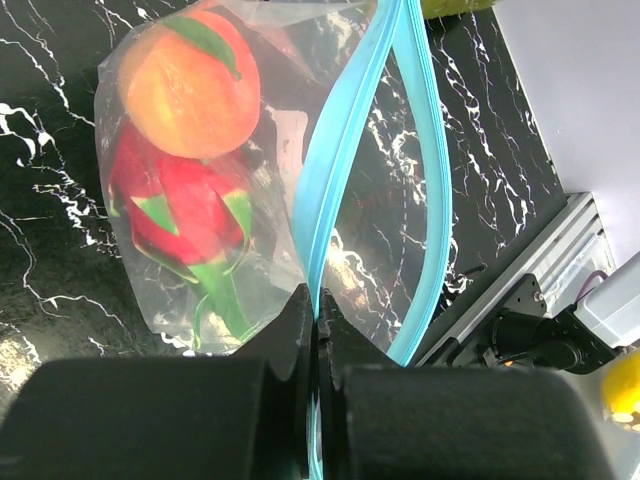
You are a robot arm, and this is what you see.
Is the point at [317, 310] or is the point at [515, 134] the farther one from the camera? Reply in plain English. The point at [515, 134] is further away.
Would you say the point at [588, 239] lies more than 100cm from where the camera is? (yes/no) No
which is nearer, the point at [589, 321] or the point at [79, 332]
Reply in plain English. The point at [79, 332] is the nearer one.
